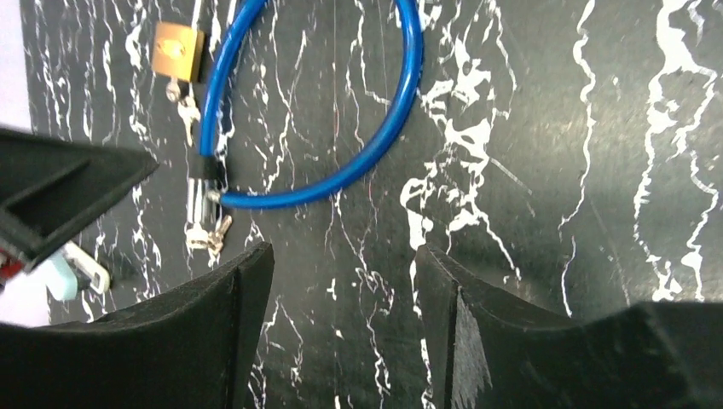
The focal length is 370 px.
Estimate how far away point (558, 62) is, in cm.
19.9
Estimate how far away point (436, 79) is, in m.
0.232
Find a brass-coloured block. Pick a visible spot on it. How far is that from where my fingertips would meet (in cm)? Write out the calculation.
Where the fingertips would meet: pixel (342, 252), depth ≈ 14.9 cm
Brass-coloured block: pixel (179, 40), depth ≈ 32.8 cm
Forward = object depth - fingertip depth = 32.8 - 14.9 = 17.9 cm
Right of the fingertips ≈ -15.6 cm
Down from the fingertips ≈ -16.8 cm
Total distance = √(forward² + right² + down²) = √(17.9² + (-15.6)² + (-16.8)²) = 29.1 cm
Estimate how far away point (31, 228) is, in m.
0.173
